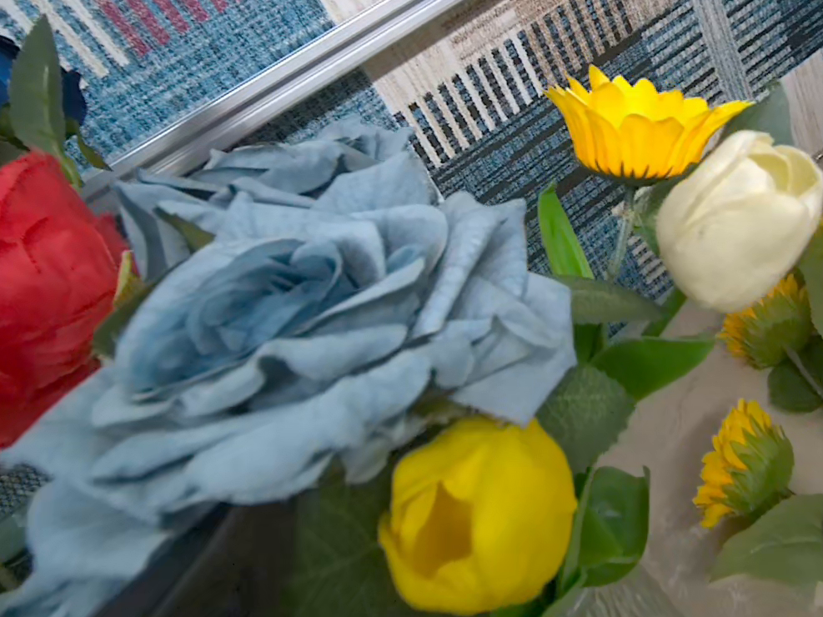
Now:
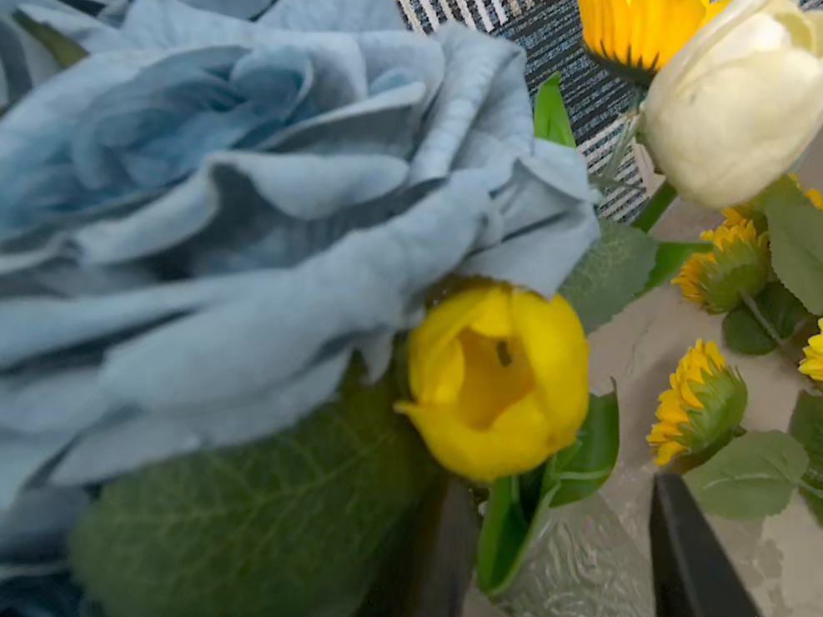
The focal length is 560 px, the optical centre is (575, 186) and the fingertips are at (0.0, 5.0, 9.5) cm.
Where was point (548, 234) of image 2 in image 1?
[526, 368]
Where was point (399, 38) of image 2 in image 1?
[416, 211]
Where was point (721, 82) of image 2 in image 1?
[723, 220]
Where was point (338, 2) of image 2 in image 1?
[374, 185]
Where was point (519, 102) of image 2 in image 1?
[515, 248]
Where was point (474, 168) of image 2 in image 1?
[466, 318]
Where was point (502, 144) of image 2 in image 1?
[495, 289]
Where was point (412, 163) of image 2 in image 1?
[413, 324]
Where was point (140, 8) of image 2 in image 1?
[235, 207]
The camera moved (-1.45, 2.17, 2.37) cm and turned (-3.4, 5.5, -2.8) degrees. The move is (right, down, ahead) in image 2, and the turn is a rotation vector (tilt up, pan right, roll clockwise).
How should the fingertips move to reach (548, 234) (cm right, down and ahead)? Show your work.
Match in image 1: (526, 368)
Lens distortion: small, but non-square pixels can throw off triangulation
Depth by eye ≈ 8.0 cm
Right of the camera = (x − centre x) × depth ÷ focal length = (548 − 575) × 8.0 ÷ 560 = -0.4 cm
Down from the camera = (y − centre y) × depth ÷ focal length = (234 − 186) × 8.0 ÷ 560 = 0.7 cm
From the fingertips = (right, down, depth) − fingertips = (-0.4, 0.7, 8.0) − (0.0, 5.0, 9.5) = (-0.4, -4.3, -1.5) cm
Between the fingers? no
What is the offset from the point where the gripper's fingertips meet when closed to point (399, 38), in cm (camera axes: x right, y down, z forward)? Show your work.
Match in image 1: (416, 211)
Lens distortion: small, but non-square pixels can throw off triangulation
Depth by eye ≈ 8.6 cm
Right of the camera ≈ -2.7 cm
Down from the camera ≈ -2.1 cm
From the fingertips = (right, down, depth) − fingertips = (-2.7, -2.1, 8.6) − (0.0, 5.0, 9.5) = (-2.7, -7.1, -0.9) cm
Between the fingers? no
